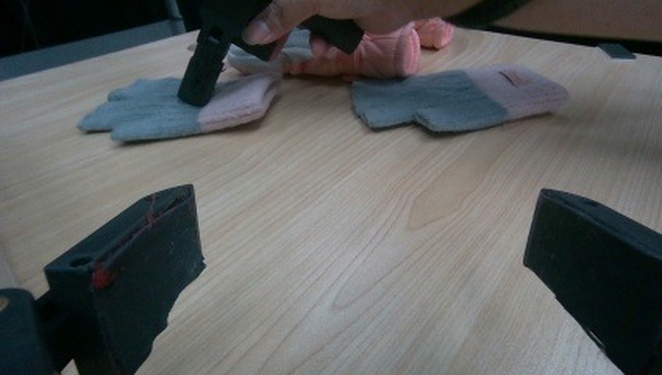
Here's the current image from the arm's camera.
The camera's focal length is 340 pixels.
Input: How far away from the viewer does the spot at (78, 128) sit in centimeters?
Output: 28.2 cm.
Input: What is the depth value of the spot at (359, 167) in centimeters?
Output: 21.8 cm.
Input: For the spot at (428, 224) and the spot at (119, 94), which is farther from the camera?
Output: The spot at (119, 94).
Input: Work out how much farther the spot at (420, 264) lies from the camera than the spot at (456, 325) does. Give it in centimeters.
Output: 2.4 cm.
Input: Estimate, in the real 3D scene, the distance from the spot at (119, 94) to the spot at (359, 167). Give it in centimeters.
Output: 24.1 cm.
